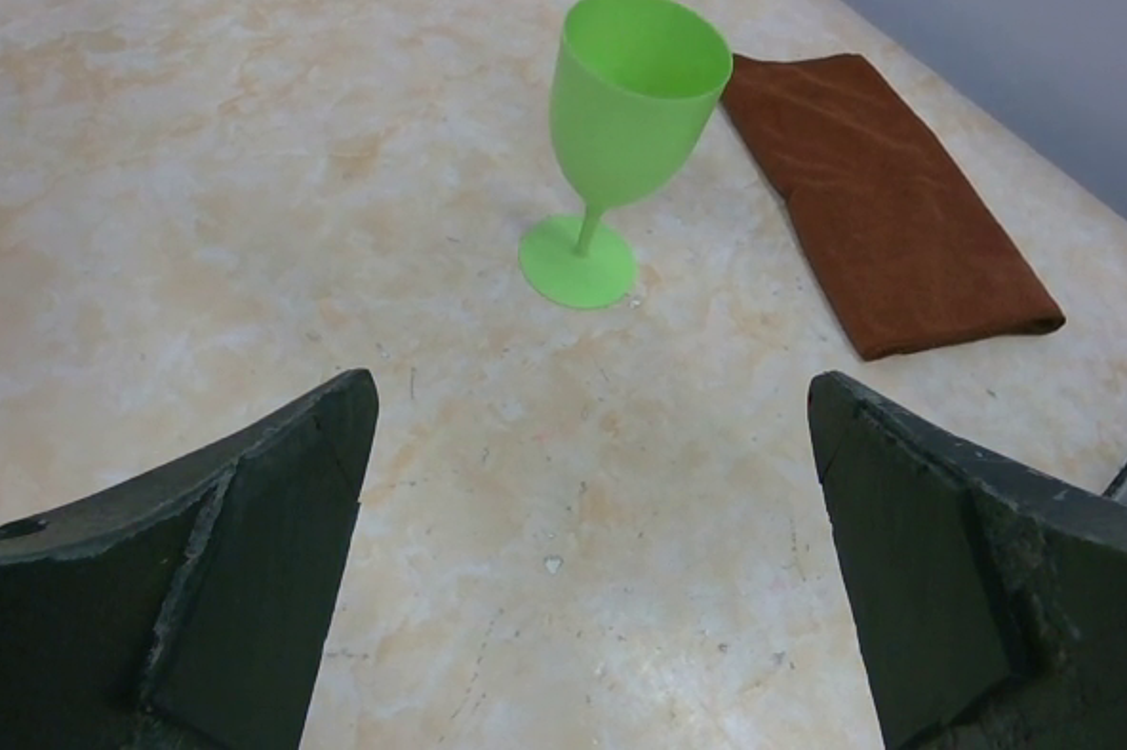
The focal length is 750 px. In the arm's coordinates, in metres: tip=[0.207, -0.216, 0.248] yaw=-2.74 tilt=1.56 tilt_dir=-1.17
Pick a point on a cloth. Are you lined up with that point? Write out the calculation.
Cloth: pixel (918, 273)
Going straight down, the gripper lands at: (485, 666)
Error right in the picture ≈ 0.274 m
Error up in the picture ≈ 0.264 m
Picture right, in the arm's axes = (cos(yaw), sin(yaw)) = (cos(-2.74), sin(-2.74)) = (-0.920, -0.391)
Picture up, in the arm's axes = (-sin(yaw), cos(yaw)) = (0.391, -0.920)
Move = error right × picture right + error up × picture up = 0.274 × (-0.920, -0.391) + 0.264 × (0.391, -0.920) = (-0.149, -0.350) m
New position = tip + move = (0.207, -0.216) + (-0.149, -0.350) = (0.058, -0.566) m
Distance to move = √((-0.149)² + (-0.350)²) = 0.380 m
Lined up (within 0.02 m)? 0.380 ≥ 0.02, so no
